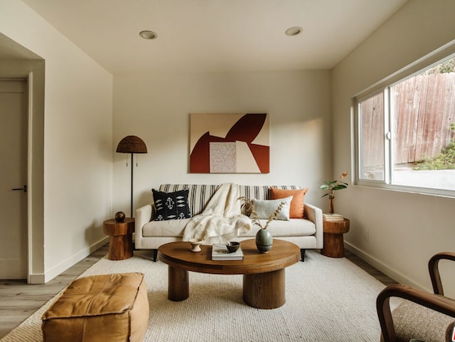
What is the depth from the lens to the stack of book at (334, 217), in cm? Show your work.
Edges: (322, 217), (343, 217)
True size across the line of sight ≈ 26.5 cm
Size in the image = 343 - 322 = 21 px
Focal length ≈ 230 px
Distance = focal length · true size / size in the image = 230 · 26.5 / 21 = 290.2 cm
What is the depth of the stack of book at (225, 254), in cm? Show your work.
Edges: (211, 252), (243, 252)
True size across the line of sight ≈ 24.4 cm
Size in the image = 243 - 211 = 32 px
Distance = focal length · true size / size in the image = 230 · 24.4 / 32 = 175.4 cm
